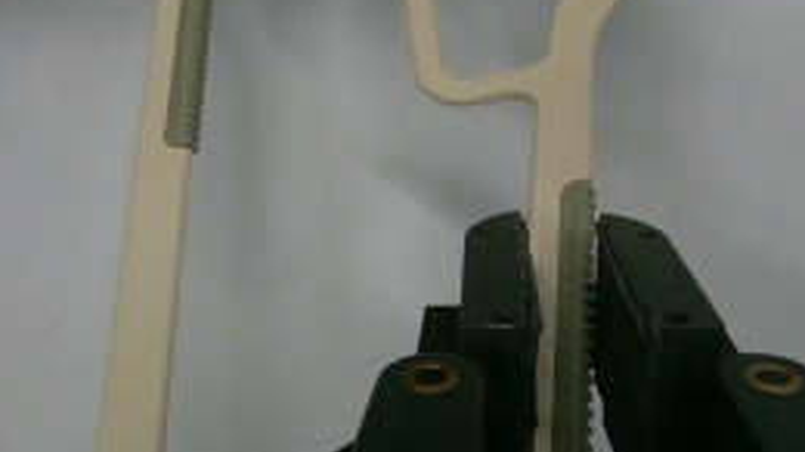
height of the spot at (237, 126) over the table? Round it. 0cm
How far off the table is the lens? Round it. 15cm
